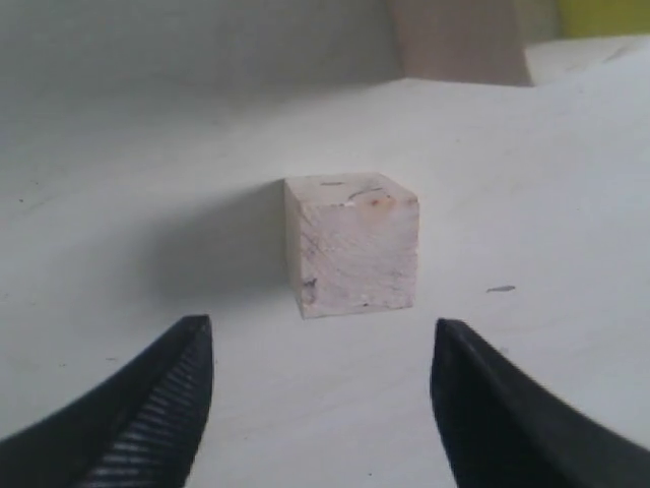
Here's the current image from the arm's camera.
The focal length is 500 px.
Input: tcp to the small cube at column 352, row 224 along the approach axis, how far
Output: Approximately 4.7 cm.
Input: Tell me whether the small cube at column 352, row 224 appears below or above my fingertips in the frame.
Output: Above.
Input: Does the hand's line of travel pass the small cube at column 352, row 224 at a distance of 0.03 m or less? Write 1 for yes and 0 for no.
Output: 1
